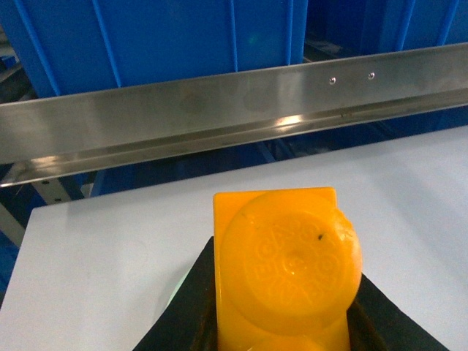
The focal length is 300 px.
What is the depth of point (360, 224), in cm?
41.1
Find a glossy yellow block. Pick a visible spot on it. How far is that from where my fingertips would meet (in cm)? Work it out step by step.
Where the fingertips would meet: pixel (265, 248), depth: about 10.0 cm
Glossy yellow block: pixel (286, 267), depth: about 6.2 cm
Forward = object depth - fingertip depth = 6.2 - 10.0 = -3.8 cm
Right of the fingertips: about 0.1 cm
Down from the fingertips: about -0.5 cm
Total distance = sqrt(forward^2 + right^2 + down^2) = sqrt((-3.8)^2 + 0.1^2 + (-0.5)^2) = 3.8 cm
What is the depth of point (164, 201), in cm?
44.6
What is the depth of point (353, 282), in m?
0.061
